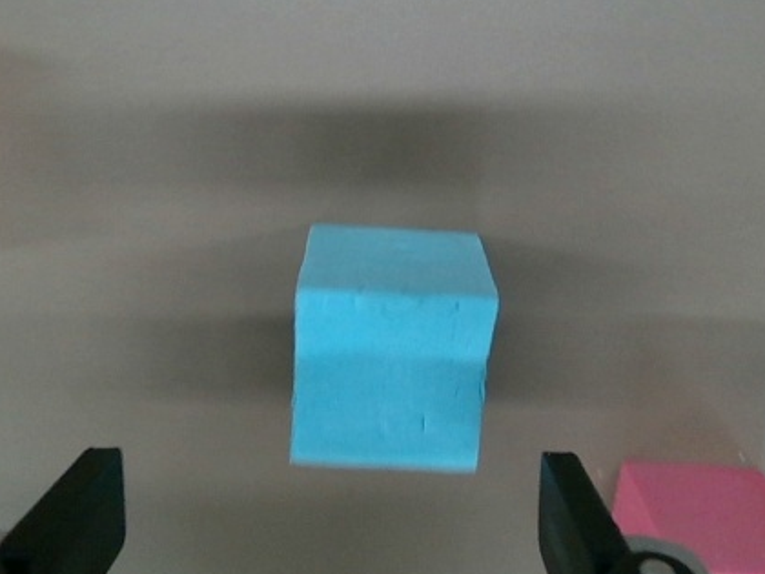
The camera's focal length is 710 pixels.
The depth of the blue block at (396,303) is 20.1 centimeters.
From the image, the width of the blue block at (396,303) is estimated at 5.6 centimeters.
